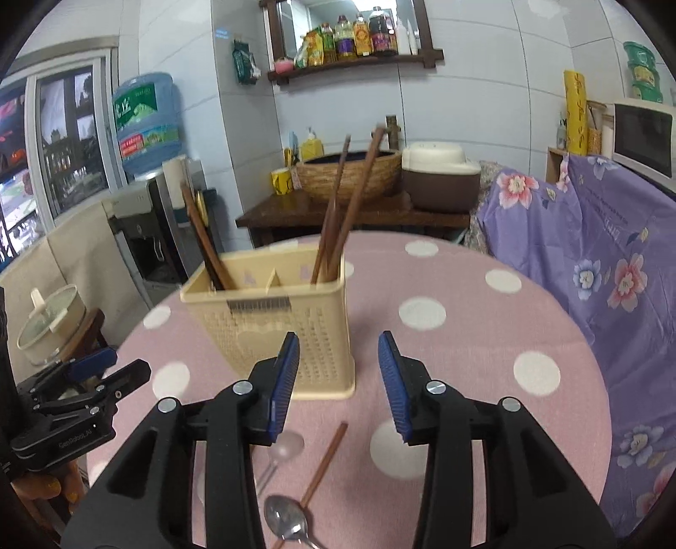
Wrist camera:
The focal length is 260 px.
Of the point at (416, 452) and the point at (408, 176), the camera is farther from the point at (408, 176).
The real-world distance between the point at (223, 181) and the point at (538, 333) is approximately one thousand forty-five millimetres.
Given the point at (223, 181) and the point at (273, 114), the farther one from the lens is the point at (273, 114).
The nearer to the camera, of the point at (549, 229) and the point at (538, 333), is the point at (538, 333).
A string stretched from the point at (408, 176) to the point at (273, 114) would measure seven hundred eighty-eight millimetres.
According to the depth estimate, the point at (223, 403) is sixty-seven millimetres from the camera.
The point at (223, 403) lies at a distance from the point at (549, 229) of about eight hundred seven millimetres.
